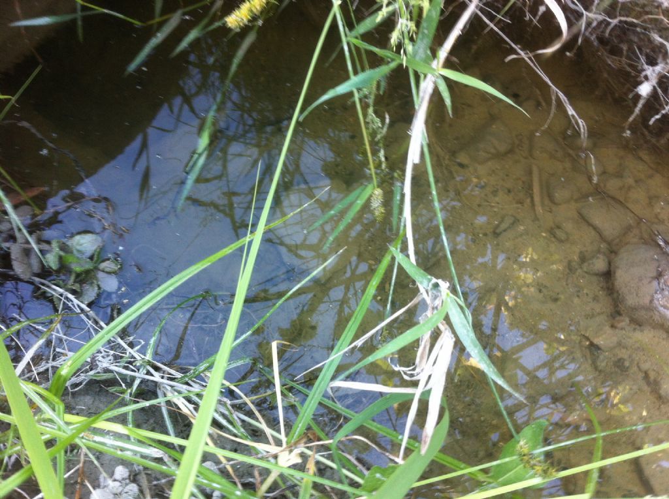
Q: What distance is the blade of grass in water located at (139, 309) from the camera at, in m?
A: About 0.615 meters.
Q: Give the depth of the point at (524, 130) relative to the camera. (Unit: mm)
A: About 1020 millimeters.
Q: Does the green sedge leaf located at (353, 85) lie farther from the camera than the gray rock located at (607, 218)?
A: No.
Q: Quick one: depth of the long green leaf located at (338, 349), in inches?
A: About 25.3 inches.
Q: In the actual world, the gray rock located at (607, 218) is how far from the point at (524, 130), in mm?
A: About 198 millimeters.
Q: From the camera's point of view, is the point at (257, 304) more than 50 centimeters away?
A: Yes.
